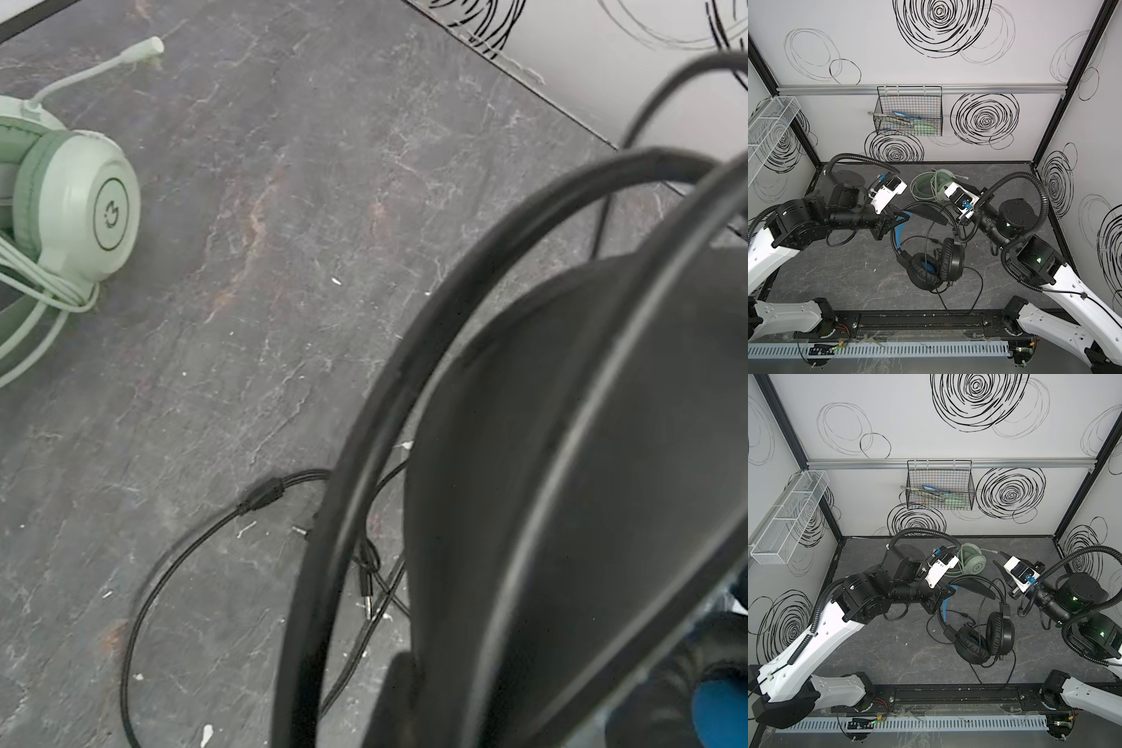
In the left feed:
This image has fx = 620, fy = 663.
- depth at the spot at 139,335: 0.503 metres
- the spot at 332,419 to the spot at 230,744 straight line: 0.208 metres
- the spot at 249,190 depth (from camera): 0.568 metres
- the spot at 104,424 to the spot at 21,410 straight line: 0.055 metres
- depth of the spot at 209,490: 0.465 metres
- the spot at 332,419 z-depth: 0.496 metres
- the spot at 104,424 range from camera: 0.474 metres
